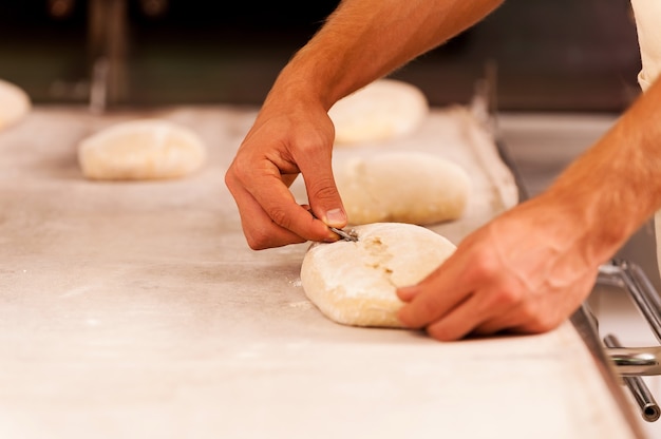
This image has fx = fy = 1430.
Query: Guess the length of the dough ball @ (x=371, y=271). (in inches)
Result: roughly 5.3 in
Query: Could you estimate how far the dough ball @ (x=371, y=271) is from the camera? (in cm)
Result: roughly 128.2 cm
